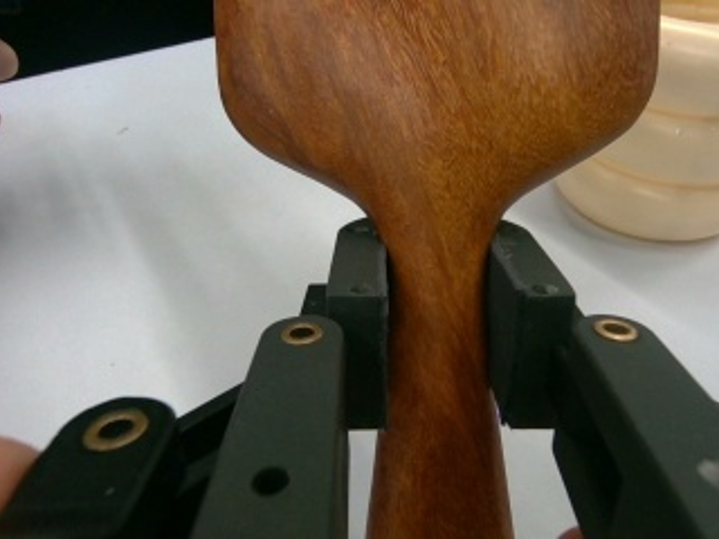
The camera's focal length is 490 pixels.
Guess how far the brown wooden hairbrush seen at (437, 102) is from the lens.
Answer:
Around 3.5 in.
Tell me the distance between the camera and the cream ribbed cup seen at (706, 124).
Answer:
Roughly 7.5 in.
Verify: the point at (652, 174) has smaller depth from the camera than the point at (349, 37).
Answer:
no
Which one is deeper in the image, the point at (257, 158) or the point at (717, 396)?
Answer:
Probably the point at (257, 158).
